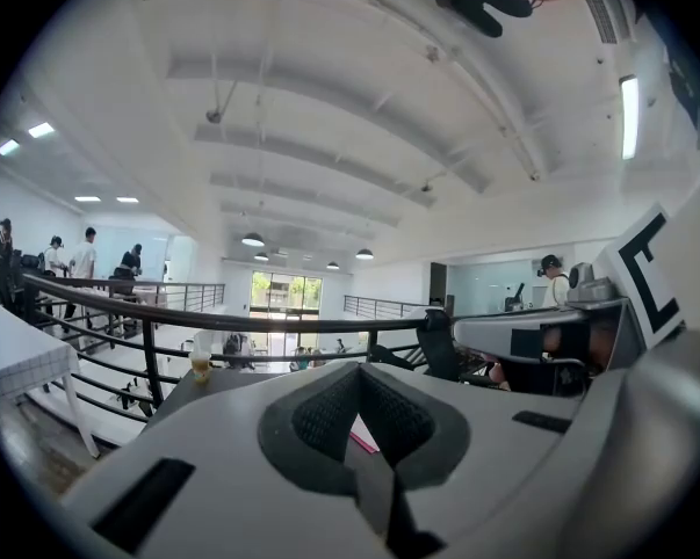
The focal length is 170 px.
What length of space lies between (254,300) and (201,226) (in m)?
3.820

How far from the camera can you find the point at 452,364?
1.250 meters

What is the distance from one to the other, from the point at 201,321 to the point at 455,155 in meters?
4.233

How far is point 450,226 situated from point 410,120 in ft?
10.028

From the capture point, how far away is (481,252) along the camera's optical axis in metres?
3.530

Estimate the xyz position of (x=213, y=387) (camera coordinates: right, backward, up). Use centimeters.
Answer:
(-58.5, -57.6, -45.9)

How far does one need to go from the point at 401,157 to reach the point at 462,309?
5274 millimetres

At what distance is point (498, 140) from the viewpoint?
6.247 feet

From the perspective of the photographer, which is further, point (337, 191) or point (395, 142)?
point (337, 191)

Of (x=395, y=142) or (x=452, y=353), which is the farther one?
(x=395, y=142)

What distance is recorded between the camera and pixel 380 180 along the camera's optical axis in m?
3.868

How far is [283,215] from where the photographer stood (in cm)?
566.2

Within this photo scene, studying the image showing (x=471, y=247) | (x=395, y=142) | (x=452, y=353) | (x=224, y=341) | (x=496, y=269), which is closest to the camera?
(x=452, y=353)

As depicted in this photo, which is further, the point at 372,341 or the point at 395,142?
the point at 395,142

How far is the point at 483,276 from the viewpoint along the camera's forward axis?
16.910 ft

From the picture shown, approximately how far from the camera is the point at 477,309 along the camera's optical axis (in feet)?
16.930

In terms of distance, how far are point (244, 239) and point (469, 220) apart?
5.608m

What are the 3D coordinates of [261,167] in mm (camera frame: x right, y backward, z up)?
(-2063, -3470, 2591)

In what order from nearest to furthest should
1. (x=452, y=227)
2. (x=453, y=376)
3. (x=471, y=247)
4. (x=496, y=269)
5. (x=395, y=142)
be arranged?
(x=453, y=376), (x=395, y=142), (x=471, y=247), (x=452, y=227), (x=496, y=269)

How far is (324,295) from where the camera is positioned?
7997 mm

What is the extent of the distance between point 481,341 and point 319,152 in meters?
4.160

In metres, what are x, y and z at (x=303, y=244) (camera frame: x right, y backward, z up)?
(-2.015, -7.455, 1.533)

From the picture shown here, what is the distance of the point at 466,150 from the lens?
2407 mm
